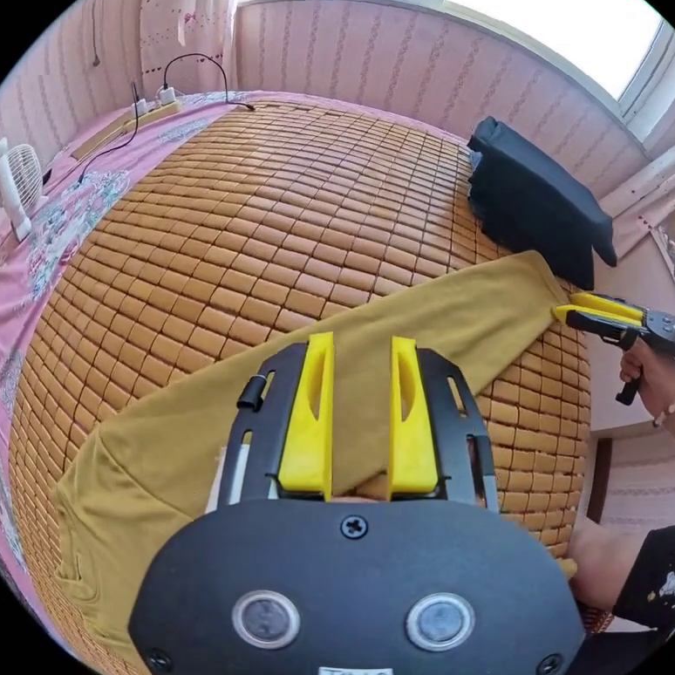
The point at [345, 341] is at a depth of 19.6 cm.
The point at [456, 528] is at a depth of 4.1 cm.
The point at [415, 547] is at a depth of 3.9 cm.
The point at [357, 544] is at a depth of 4.2 cm.
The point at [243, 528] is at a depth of 4.5 cm.
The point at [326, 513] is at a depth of 4.8 cm.
